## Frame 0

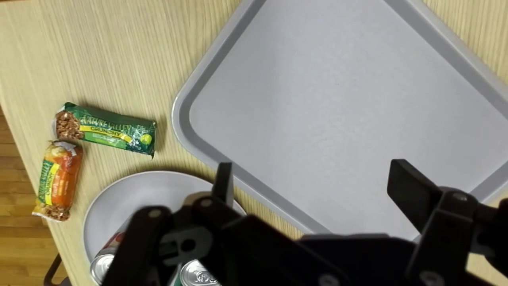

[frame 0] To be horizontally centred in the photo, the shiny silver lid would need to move right.
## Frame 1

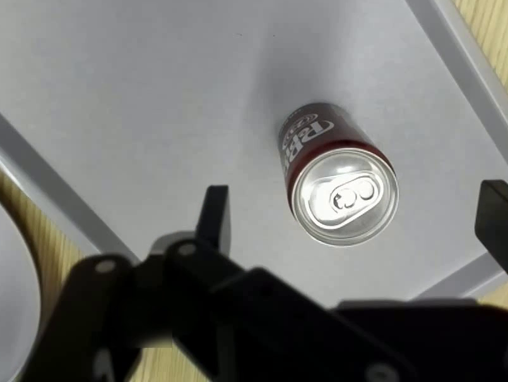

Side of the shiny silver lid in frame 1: right.
